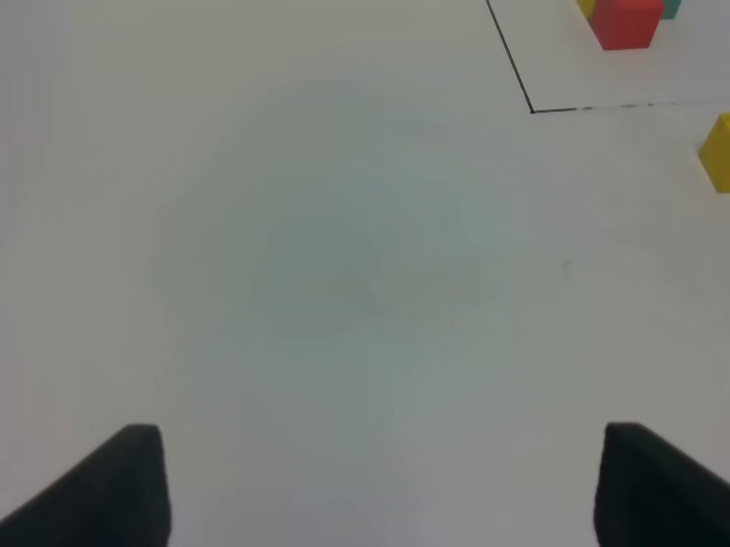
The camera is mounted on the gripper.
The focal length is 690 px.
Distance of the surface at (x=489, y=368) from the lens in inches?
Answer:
15.7 in
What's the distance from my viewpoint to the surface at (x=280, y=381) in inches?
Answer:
15.4 in
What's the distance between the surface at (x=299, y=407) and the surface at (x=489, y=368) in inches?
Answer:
4.4 in
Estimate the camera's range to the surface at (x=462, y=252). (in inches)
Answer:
17.7 in
